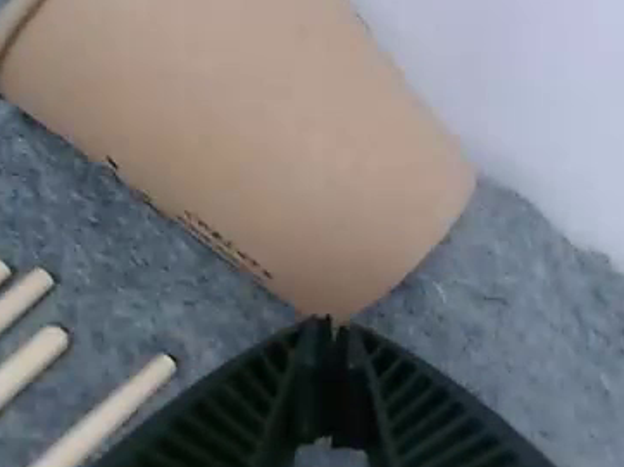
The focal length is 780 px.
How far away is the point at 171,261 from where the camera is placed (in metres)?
0.182

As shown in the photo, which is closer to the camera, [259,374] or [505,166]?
[259,374]

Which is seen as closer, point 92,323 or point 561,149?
point 92,323

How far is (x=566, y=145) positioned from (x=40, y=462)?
177 millimetres

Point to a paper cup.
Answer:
[223, 69]

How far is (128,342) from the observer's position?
0.559 feet

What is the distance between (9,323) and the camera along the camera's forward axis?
16.1cm

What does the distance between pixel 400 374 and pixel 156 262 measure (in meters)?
0.081

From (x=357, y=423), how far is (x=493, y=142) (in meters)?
0.152

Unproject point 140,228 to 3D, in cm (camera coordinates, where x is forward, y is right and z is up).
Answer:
(18.2, -3.9, 0.1)

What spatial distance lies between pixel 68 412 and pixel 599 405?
0.144m

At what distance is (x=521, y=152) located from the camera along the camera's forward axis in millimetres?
250

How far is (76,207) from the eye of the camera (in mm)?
177

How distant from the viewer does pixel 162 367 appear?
16.9 centimetres

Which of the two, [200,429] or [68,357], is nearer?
[200,429]

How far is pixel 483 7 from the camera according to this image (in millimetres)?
221

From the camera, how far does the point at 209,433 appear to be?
101mm

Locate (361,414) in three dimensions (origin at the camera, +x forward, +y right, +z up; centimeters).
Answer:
(11.8, 0.7, -2.7)
